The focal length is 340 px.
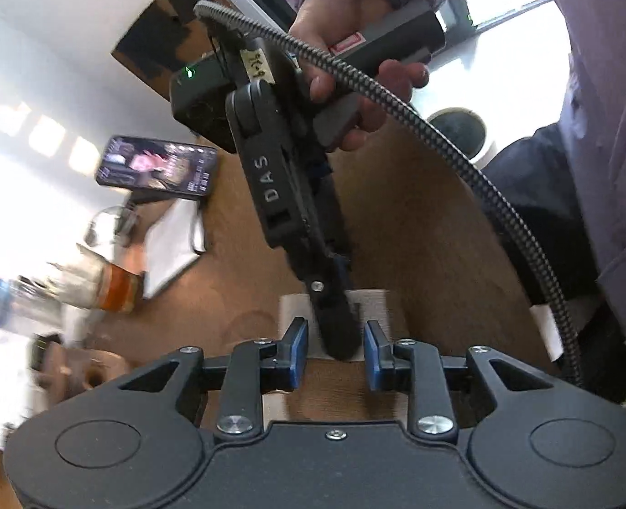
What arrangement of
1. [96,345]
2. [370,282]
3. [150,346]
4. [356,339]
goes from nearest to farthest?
1. [356,339]
2. [370,282]
3. [150,346]
4. [96,345]

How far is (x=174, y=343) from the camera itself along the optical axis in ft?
1.101

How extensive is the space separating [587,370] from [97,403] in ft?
1.187

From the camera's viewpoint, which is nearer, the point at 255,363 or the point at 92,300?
the point at 255,363

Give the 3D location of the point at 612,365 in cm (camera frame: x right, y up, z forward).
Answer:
(27.1, -10.7, 20.8)

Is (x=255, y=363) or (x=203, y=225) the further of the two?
(x=203, y=225)

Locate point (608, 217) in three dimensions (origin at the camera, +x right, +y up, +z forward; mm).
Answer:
(246, 29, 205)

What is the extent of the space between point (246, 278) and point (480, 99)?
1.099 metres

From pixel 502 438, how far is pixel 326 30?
0.224 metres

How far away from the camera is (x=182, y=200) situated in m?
0.411

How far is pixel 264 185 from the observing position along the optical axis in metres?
0.147

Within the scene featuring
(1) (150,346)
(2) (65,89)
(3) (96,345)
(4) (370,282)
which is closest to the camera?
(4) (370,282)

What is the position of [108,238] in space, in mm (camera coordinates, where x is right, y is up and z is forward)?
(-362, 26, 524)

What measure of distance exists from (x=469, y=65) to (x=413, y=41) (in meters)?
1.193

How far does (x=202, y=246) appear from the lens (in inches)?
13.76

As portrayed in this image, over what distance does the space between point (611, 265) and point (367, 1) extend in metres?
0.276

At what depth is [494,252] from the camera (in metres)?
0.178

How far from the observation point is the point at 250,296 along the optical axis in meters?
0.285

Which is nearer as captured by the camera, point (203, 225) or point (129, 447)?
point (129, 447)

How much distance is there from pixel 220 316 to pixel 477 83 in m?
1.195

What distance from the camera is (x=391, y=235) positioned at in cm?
22.3

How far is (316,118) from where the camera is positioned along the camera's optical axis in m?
0.192

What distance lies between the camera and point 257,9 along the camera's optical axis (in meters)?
0.890
